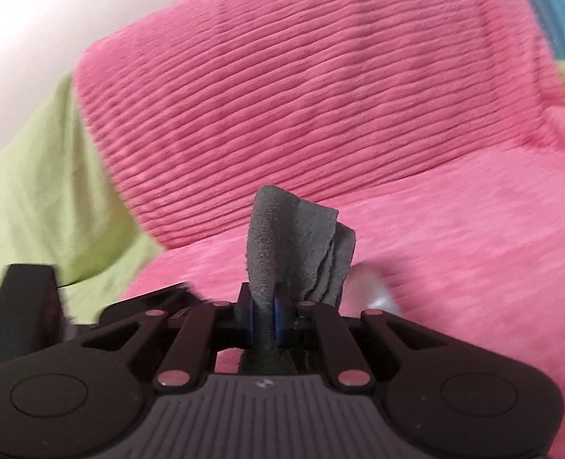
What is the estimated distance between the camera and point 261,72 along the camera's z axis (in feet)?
1.330

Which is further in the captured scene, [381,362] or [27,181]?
[27,181]

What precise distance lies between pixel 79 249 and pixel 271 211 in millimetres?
646

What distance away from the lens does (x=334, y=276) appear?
164 mm

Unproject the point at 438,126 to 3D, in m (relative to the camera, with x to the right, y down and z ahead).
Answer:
(0.248, -0.158, 0.423)

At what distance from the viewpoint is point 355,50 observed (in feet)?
1.267

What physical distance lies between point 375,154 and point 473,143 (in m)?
0.180

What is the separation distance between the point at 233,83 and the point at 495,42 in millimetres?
449

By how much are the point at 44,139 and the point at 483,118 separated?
87.1 centimetres

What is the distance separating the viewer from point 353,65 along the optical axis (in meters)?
0.395

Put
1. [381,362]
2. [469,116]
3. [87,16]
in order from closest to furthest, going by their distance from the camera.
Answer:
[381,362] < [469,116] < [87,16]

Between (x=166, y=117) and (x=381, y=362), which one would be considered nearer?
(x=381, y=362)

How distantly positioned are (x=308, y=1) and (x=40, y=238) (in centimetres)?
78.1

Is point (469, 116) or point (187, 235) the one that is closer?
point (469, 116)

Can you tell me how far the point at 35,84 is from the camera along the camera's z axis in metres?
0.584

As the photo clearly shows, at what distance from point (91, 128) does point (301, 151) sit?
380 millimetres

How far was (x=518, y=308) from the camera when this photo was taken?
18.2 centimetres

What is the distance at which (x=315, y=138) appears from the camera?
17.37 inches

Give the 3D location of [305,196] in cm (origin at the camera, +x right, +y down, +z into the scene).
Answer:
(3.6, -5.1, 48.2)

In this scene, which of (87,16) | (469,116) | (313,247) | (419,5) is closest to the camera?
(313,247)

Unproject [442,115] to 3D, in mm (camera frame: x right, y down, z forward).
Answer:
(255, -175, 416)

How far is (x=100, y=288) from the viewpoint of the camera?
0.577 metres

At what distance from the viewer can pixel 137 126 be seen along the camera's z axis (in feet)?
1.474
